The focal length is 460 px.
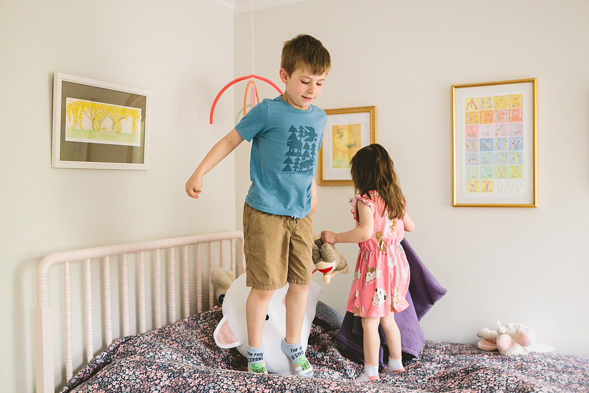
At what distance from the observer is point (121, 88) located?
2064 mm

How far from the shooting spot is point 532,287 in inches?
85.4

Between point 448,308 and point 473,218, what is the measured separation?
48 centimetres

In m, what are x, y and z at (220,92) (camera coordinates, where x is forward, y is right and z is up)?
(2.42, -0.38, 0.54)

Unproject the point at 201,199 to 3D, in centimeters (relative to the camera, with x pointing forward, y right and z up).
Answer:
(260, -52, -2)

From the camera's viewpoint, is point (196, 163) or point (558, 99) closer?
point (558, 99)

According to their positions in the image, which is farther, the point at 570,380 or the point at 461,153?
the point at 461,153

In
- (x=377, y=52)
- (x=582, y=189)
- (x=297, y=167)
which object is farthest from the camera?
(x=377, y=52)

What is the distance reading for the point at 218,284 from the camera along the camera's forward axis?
7.94 ft

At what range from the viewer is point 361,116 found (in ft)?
8.21

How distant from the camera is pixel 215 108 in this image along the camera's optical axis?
2.70 metres

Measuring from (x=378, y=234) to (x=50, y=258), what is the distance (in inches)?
49.5

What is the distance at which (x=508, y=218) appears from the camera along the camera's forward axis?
86.7 inches

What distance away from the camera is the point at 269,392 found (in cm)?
141

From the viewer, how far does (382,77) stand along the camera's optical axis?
2.45m

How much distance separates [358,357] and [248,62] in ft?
5.90

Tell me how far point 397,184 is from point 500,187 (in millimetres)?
590

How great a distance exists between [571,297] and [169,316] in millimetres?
1892

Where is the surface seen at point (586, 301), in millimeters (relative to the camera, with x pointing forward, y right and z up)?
(2078, 1306, -470)

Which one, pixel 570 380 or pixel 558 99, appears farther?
pixel 558 99

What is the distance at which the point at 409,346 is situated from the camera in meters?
2.01

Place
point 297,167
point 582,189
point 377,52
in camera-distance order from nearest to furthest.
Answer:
point 297,167, point 582,189, point 377,52

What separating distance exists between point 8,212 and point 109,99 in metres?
0.62
